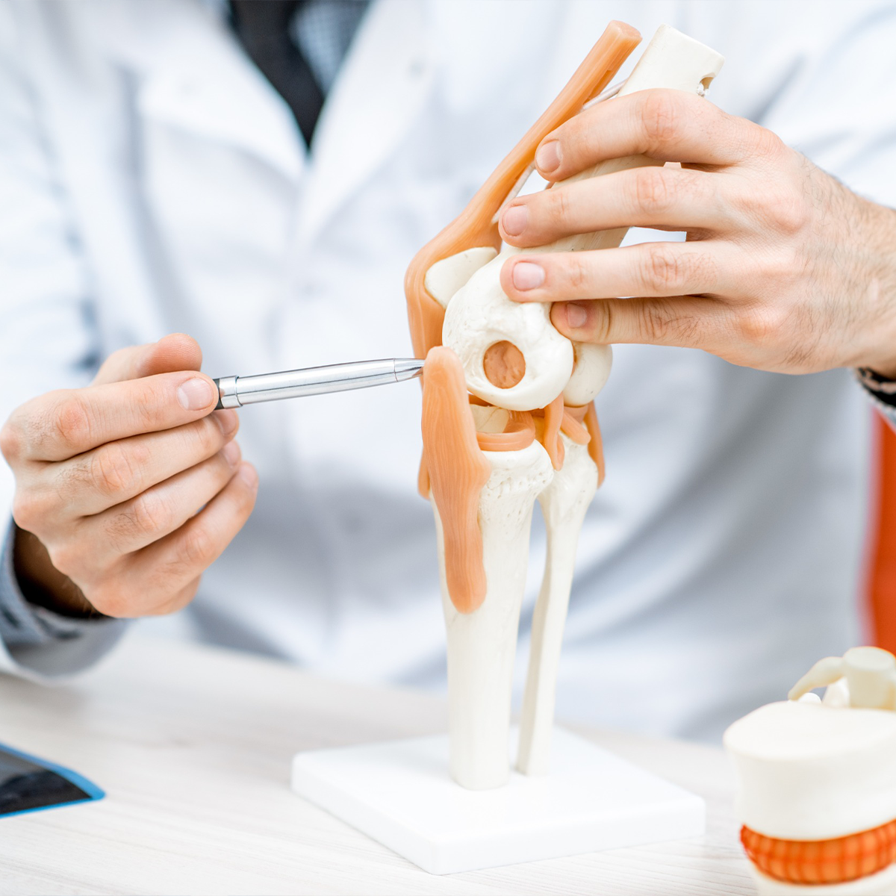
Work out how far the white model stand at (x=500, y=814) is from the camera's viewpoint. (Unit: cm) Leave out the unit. 53.3
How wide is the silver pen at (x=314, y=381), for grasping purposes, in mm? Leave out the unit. 9
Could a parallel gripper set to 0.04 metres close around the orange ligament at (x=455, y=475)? Yes.
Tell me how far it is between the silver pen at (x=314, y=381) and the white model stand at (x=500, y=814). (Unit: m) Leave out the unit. 0.172
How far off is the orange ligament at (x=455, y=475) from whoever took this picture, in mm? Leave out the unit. 523
